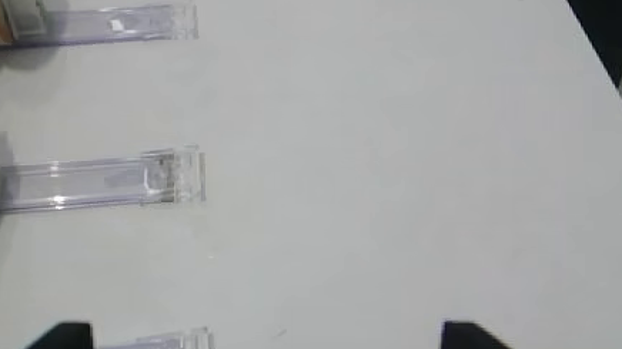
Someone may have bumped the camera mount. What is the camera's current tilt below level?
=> About 49 deg
